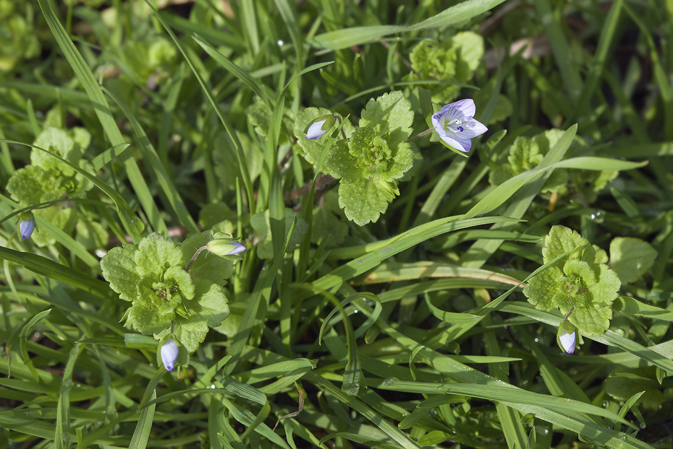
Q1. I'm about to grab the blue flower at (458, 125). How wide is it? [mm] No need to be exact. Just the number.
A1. 11

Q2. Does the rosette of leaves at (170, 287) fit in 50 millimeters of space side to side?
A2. yes

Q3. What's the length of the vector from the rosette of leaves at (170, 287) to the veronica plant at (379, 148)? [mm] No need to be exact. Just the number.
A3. 56

